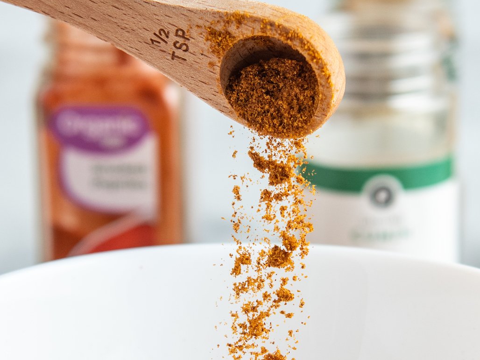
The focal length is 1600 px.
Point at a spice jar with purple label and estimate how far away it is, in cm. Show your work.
Pixel: (106, 148)
Edge pixels: (91, 36), (119, 247)
Apparent size = √((119 - 91)² + (247 - 36)²) = 213 px
Actual size ≈ 6.7 cm
Distance from the camera = focal length · actual size / apparent size = 1600 · 6.7 / 213 = 50.3 cm
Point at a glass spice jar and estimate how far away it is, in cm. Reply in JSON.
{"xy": [391, 104], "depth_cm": 48.3}
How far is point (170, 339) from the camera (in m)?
0.366
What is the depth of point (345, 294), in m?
0.364
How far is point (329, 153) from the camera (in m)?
0.486
